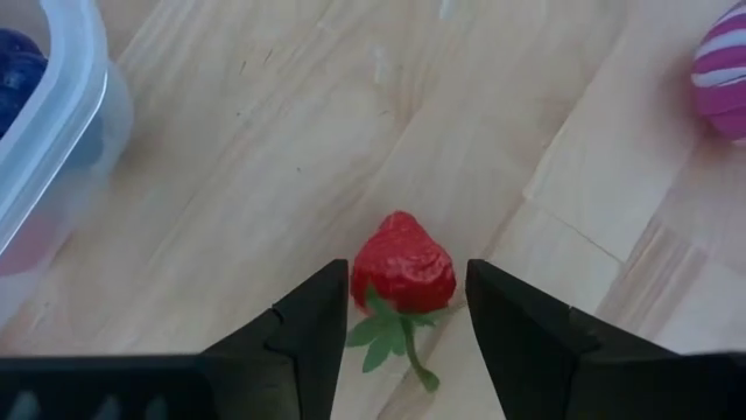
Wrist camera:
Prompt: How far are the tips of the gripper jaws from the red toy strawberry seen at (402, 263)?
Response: 0.9 centimetres

